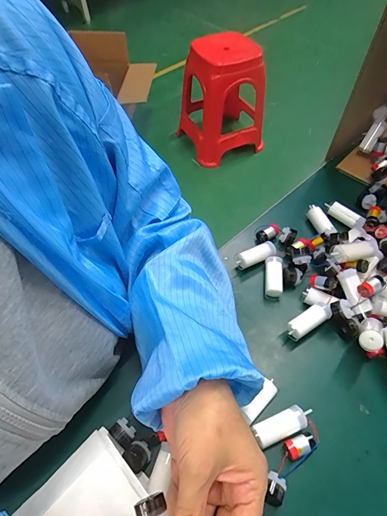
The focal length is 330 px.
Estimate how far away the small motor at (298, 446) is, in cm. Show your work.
Edges: (286, 452), (315, 439)
Real size ≈ 3.0 cm
Size in pixels = √((315 - 286)² + (452 - 439)²) = 32 px
Depth = focal length × real size / size in pixels = 330 × 3.0 / 32 = 30.9 cm
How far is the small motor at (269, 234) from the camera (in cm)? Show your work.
Edges: (255, 240), (279, 229)
Real size ≈ 3.5 cm
Size in pixels = √((279 - 255)² + (240 - 229)²) = 26 px
Depth = focal length × real size / size in pixels = 330 × 3.5 / 26 = 44.4 cm
